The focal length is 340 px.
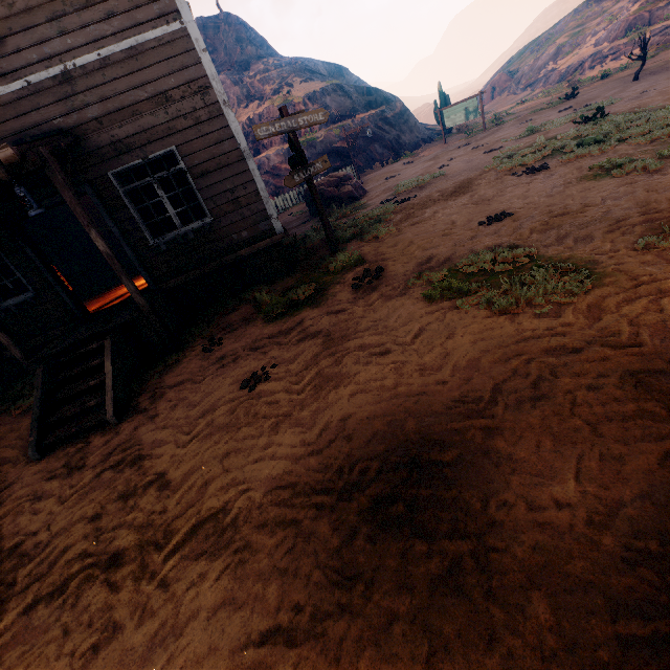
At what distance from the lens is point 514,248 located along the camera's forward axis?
506 centimetres

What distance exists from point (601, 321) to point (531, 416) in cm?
141

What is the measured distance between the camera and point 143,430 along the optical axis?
4363 millimetres

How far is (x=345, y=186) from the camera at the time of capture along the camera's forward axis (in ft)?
49.3

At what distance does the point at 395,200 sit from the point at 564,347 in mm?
9834

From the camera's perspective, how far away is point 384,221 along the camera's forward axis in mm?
9398

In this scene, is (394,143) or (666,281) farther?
(394,143)

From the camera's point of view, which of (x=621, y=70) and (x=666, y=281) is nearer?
(x=666, y=281)

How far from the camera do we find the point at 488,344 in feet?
11.3

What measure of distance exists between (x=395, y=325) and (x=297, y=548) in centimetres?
286

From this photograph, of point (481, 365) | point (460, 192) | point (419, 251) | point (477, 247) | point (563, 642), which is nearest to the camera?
point (563, 642)

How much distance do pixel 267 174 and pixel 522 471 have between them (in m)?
25.1

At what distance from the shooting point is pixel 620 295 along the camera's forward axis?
11.1ft

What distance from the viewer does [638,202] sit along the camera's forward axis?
5133 millimetres

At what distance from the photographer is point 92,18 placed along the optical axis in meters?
5.76

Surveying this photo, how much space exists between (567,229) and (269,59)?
45724mm

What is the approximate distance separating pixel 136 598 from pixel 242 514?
851 millimetres

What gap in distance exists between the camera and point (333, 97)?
88.8 feet

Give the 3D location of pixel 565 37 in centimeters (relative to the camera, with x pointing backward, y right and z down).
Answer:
(-3909, 2694, -3476)

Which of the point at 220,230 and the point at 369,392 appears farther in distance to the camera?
the point at 220,230

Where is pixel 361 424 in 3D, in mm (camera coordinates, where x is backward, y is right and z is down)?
(-3064, 244, 819)

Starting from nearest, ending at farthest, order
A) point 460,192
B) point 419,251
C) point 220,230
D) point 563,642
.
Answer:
point 563,642
point 419,251
point 220,230
point 460,192

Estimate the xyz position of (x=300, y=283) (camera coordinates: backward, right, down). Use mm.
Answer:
(-7289, -740, -1128)
